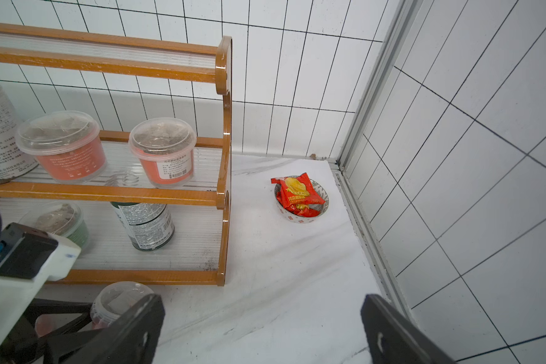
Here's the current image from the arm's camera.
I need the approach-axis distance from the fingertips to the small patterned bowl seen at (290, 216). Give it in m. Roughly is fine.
Approx. 0.29 metres

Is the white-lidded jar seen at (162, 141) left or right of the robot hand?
Left

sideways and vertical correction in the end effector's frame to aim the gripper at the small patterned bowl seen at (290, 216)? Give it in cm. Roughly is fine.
5 centimetres to the right, then 15 centimetres down

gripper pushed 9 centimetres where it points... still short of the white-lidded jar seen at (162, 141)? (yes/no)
Yes

